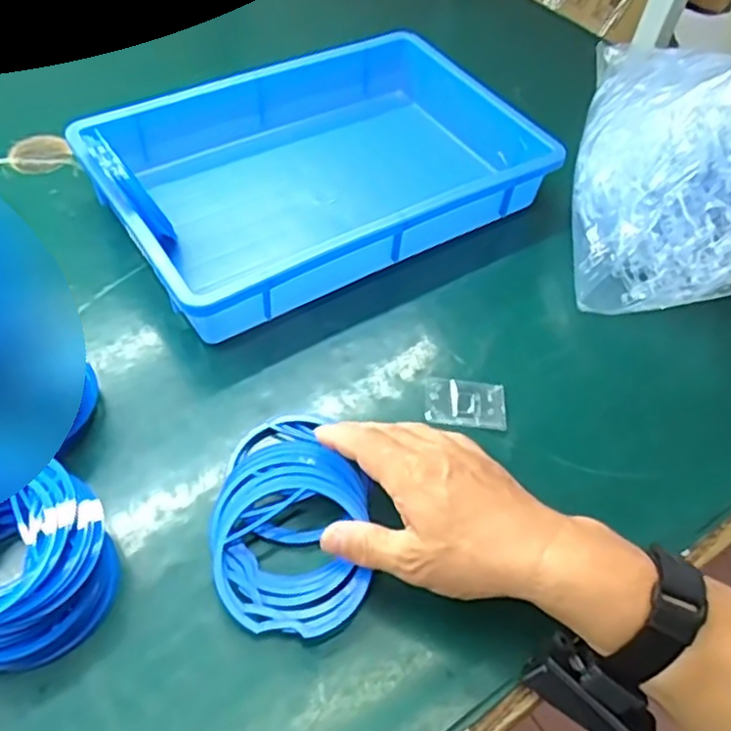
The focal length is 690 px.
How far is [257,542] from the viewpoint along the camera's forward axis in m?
0.433

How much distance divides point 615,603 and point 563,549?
0.113 ft

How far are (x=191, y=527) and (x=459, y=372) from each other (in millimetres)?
220

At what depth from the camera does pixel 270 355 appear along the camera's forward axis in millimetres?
532

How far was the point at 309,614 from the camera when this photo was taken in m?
0.400

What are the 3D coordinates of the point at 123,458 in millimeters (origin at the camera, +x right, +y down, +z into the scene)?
(-163, 63, 467)

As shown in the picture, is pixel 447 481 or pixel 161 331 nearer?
pixel 447 481

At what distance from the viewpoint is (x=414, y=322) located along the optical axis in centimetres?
55.7

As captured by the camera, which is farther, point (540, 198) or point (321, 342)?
point (540, 198)

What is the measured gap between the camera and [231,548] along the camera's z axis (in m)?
0.423

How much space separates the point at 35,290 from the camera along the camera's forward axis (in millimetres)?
546

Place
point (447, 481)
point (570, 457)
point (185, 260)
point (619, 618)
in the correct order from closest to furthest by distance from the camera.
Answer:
point (619, 618) < point (447, 481) < point (570, 457) < point (185, 260)

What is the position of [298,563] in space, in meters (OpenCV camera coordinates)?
(-0.041, 0.121, 0.424)

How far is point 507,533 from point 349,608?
10.5cm

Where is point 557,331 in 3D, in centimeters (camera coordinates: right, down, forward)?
(15.1, -2.7, 54.6)

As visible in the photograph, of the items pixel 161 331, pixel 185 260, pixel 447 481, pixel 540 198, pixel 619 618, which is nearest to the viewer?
pixel 619 618

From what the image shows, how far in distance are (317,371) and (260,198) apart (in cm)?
19.6

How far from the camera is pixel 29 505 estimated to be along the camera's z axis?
38.9 cm

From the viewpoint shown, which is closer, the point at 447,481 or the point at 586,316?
the point at 447,481

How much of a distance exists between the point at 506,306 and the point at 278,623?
1.009 ft

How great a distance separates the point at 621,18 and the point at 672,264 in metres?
0.647

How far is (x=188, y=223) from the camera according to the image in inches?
23.77

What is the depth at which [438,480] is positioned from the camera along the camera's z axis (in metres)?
0.382
